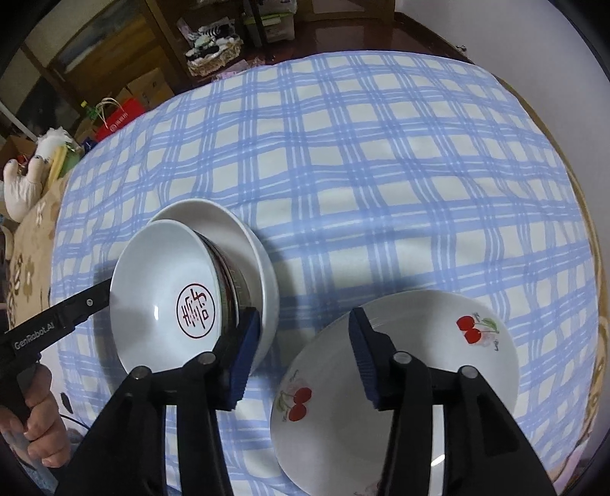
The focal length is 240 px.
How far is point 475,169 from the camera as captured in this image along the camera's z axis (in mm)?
179

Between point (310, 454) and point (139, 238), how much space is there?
200 millimetres

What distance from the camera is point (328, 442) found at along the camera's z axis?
135 millimetres

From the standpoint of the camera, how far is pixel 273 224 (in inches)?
7.11

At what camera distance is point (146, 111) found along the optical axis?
28.09 inches

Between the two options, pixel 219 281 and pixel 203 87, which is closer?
pixel 219 281

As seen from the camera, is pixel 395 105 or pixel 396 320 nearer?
pixel 396 320

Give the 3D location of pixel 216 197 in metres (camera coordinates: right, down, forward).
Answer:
(-0.084, -0.053, 0.211)

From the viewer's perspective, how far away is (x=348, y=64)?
0.791 feet

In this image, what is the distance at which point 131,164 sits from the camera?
0.25 meters

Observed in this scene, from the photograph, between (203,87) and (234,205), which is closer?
(234,205)

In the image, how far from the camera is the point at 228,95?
0.25m

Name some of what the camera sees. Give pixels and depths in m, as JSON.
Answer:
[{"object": "cherry plate", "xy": [422, 334], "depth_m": 0.143}]

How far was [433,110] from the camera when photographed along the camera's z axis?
20.6 cm

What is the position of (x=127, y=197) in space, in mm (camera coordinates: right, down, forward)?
(-231, -73, 237)

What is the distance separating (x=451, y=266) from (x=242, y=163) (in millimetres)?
212

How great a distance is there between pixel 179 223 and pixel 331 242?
0.10m

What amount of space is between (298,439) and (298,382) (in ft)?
0.17
